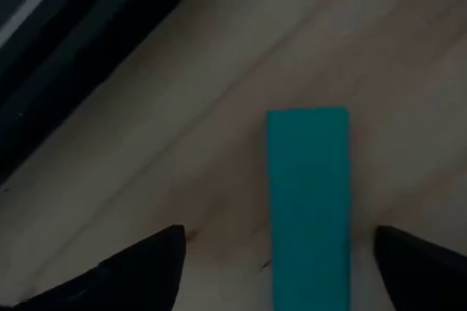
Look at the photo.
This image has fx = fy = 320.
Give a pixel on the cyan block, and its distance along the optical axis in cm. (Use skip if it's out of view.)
(307, 224), 10 cm
